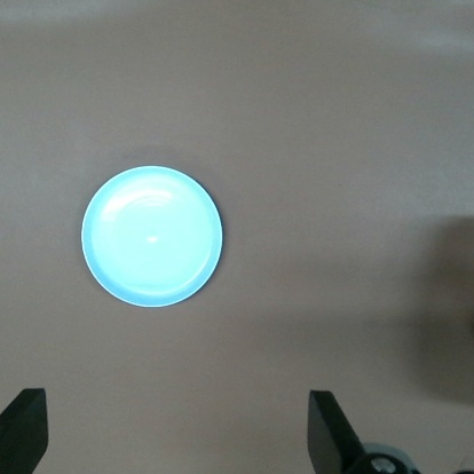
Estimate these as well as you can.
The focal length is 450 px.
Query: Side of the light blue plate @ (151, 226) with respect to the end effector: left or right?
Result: Left!
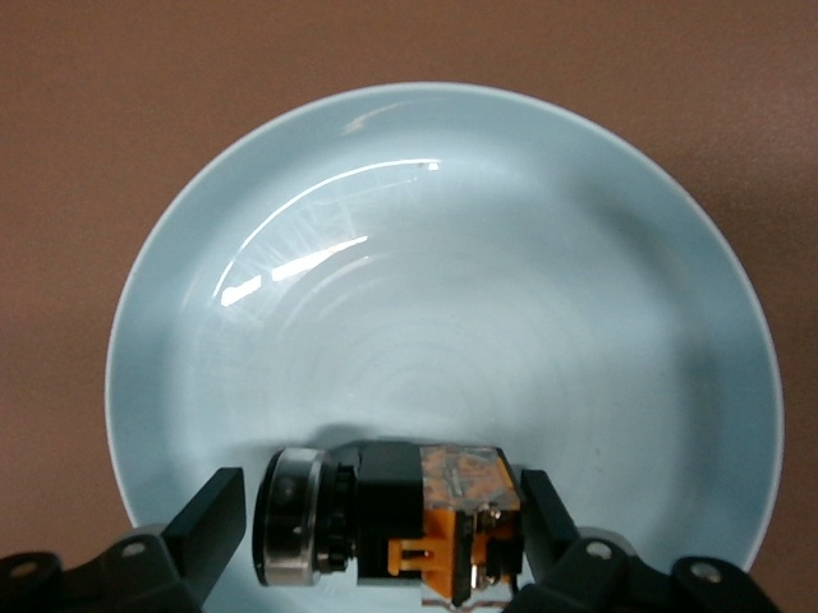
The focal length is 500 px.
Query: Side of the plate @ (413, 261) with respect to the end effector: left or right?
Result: Right!
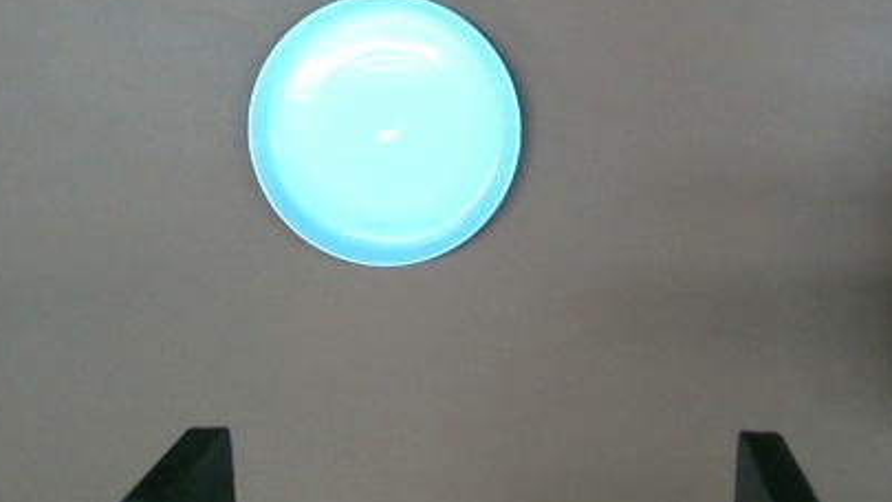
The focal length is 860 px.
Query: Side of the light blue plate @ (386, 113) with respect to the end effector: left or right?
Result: Left!
